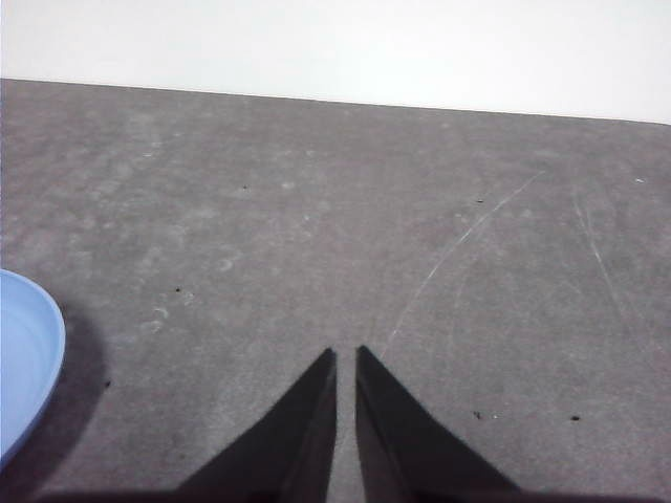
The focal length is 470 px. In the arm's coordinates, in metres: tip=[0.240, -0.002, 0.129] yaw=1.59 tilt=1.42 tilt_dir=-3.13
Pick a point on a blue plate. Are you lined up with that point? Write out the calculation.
Blue plate: pixel (23, 362)
Going straight down, the gripper lands: below the image
Offset right in the image ≈ -0.168 m
Offset up in the image ≈ 0.097 m
Image right, in the arm's axes = (cos(yaw), sin(yaw)) = (cos(1.59), sin(1.59)) = (-0.019, 1.000)
Image up, in the arm's axes = (-sin(yaw), cos(yaw)) = (-1.000, -0.019)
Move = offset right × image right + offset up × image up = -0.168 × (-0.019, 1.000) + 0.097 × (-1.000, -0.019) = (-0.094, -0.170) m
New position = tip + move = (0.240, -0.002) + (-0.094, -0.170) = (0.146, -0.172) m
Distance to move = √((-0.094)² + (-0.170)²) = 0.194 m
Lined up (within 0.02 m)? 0.194 ≥ 0.02, so no
